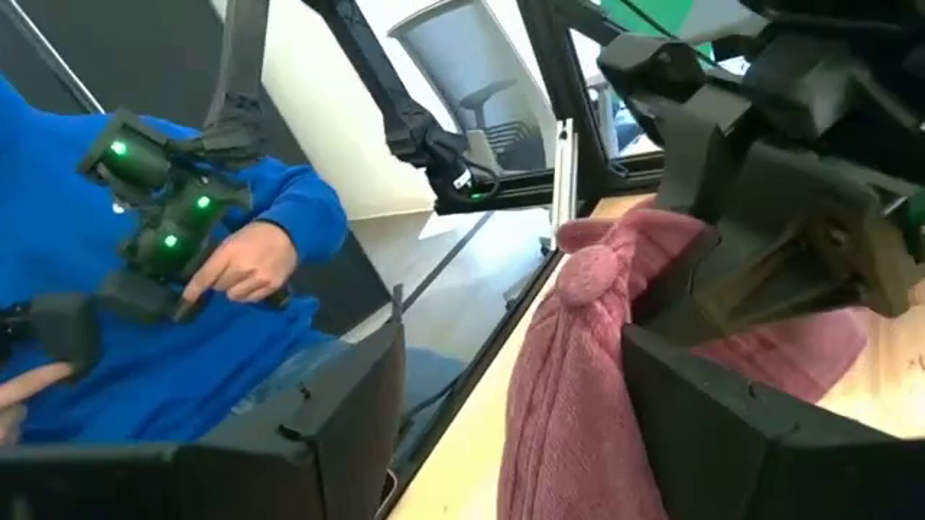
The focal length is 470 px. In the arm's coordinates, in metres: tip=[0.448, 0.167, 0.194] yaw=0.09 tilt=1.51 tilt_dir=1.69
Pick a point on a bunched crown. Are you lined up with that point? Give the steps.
Bunched crown: at (571, 360)
Where the gripper would land if it went straight down: (524, 360)
Error right in the image ≈ 0.010 m
Error up in the image ≈ -0.008 m
Image right, in the arm's axes = (cos(yaw), sin(yaw)) = (cos(0.09), sin(0.09)) = (0.996, 0.090)
Image up, in the arm's axes = (-sin(yaw), cos(yaw)) = (-0.090, 0.996)
Move = error right × image right + error up × image up = 0.010 × (0.996, 0.090) + (-0.008) × (-0.090, 0.996) = (0.011, -0.007) m
Target = tip + move = (0.448, 0.167) + (0.011, -0.007) = (0.459, 0.160) m
Length of the move = √(0.011² + (-0.007)²) = 0.013 m
Lined up (within 0.02 m)? 0.013 < 0.02, so yes
